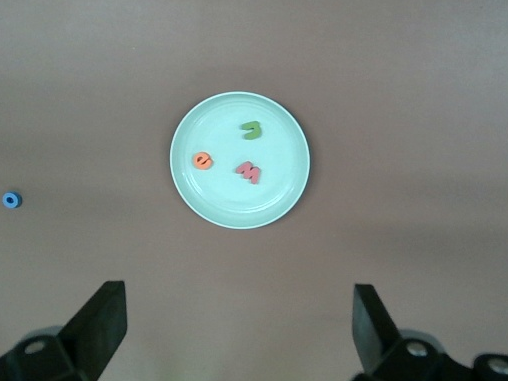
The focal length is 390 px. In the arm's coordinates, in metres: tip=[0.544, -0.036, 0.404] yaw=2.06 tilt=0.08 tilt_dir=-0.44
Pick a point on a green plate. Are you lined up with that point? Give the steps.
Green plate: pixel (236, 204)
Going straight down, the gripper lands at: (277, 146)
Offset right in the picture ≈ -0.061 m
Offset up in the picture ≈ -0.087 m
Picture right, in the arm's axes = (cos(yaw), sin(yaw)) = (cos(2.06), sin(2.06)) = (-0.470, 0.883)
Picture up, in the arm's axes = (-sin(yaw), cos(yaw)) = (-0.883, -0.470)
Move = offset right × picture right + offset up × picture up = -0.061 × (-0.470, 0.883) + (-0.087) × (-0.883, -0.470) = (0.105, -0.013) m
New position = tip + move = (0.544, -0.036) + (0.105, -0.013) = (0.649, -0.049) m
Distance to move = √(0.105² + (-0.013)²) = 0.106 m
Lined up (within 0.02 m)? 0.106 ≥ 0.02, so no
